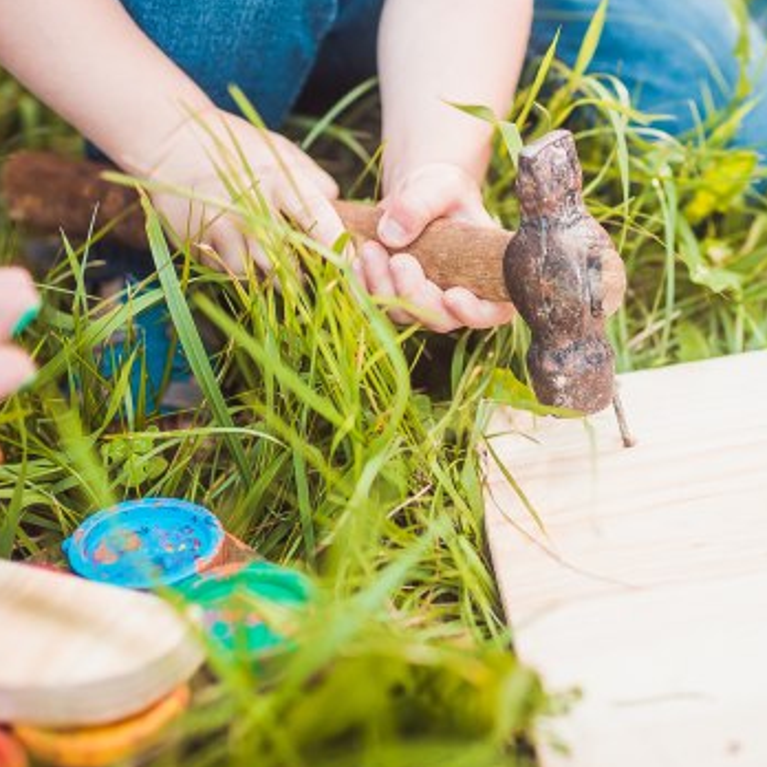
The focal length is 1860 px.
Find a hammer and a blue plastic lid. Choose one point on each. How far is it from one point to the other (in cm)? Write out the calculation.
Hammer: pixel (448, 254), depth ≈ 71.5 cm
Blue plastic lid: pixel (146, 543), depth ≈ 67.9 cm
Difference across the image ≈ 15.2 cm
Depth difference = 71.5 − 67.9 = 3.6 cm
Distance = √(difference across the image² + depth difference²) = √(15.2² + 3.6²) = 15.6 cm
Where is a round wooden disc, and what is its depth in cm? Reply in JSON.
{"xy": [49, 644], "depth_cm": 59.9}
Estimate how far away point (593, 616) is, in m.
0.65
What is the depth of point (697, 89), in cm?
97.1
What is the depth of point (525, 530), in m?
0.70
